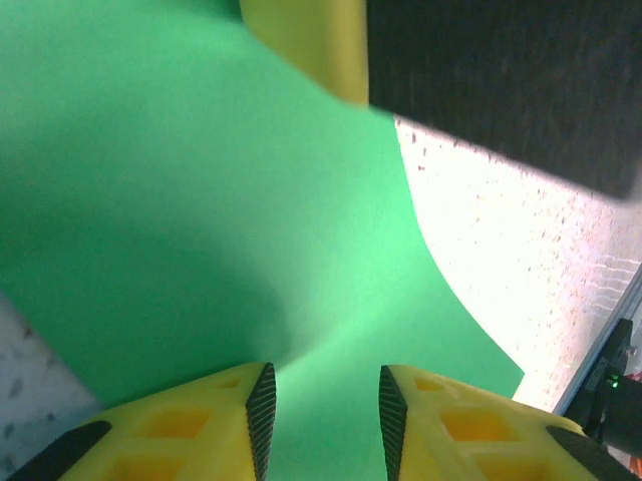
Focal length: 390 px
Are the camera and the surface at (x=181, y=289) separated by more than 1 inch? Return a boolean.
True

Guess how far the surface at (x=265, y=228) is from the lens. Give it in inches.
Along the camera's viewing axis, the surface at (x=265, y=228) is 3.5 inches out.

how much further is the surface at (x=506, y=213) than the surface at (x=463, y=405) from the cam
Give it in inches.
Depth-wise, the surface at (x=506, y=213) exceeds the surface at (x=463, y=405) by 4.0 inches.

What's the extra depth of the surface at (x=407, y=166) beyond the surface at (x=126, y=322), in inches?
The range offset of the surface at (x=407, y=166) beyond the surface at (x=126, y=322) is 1.8 inches.

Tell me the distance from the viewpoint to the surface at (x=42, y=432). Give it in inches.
In this image, the depth of the surface at (x=42, y=432) is roughly 2.6 inches.

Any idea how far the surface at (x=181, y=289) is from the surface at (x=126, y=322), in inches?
Measured point to point, the surface at (x=181, y=289) and the surface at (x=126, y=322) are 0.4 inches apart.

